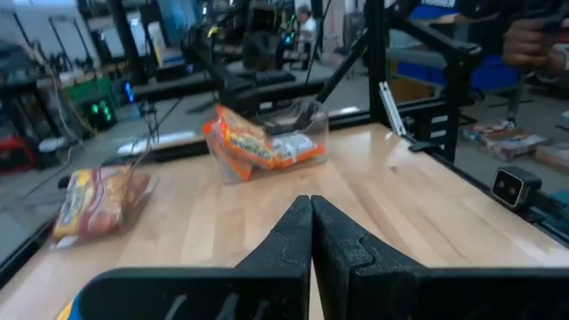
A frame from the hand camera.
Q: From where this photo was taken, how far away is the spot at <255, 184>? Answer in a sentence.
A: The distance between the camera and the spot at <255, 184> comes out to 572 mm.
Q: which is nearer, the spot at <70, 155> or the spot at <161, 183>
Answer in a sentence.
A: Of the spot at <70, 155> and the spot at <161, 183>, nearest the camera position is the spot at <161, 183>.
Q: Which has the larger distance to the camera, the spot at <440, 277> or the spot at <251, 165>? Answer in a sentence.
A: Comparing how far the spot at <440, 277> and the spot at <251, 165> are from the camera, the farther is the spot at <251, 165>.
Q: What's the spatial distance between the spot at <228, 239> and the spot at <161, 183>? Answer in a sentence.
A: The 3D distance between the spot at <228, 239> and the spot at <161, 183> comes to 289 mm.
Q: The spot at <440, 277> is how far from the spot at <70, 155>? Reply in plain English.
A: Straight-line distance, the spot at <70, 155> to the spot at <440, 277>: 4429 mm.
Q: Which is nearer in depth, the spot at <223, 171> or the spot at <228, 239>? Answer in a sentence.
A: Of the spot at <223, 171> and the spot at <228, 239>, the lower depth value goes to the spot at <228, 239>.
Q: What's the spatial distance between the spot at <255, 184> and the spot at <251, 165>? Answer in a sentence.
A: The actual distance between the spot at <255, 184> and the spot at <251, 165> is close to 41 mm.
